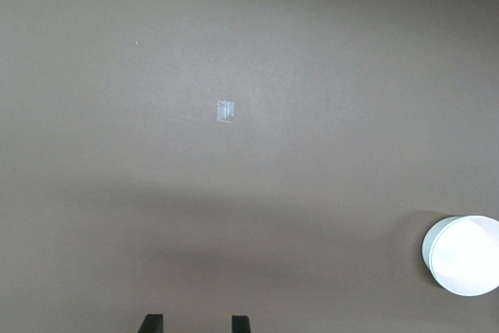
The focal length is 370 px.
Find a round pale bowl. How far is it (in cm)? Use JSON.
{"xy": [469, 254], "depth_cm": 55.4}
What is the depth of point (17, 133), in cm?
55.4
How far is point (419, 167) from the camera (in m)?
0.546
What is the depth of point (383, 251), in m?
0.568
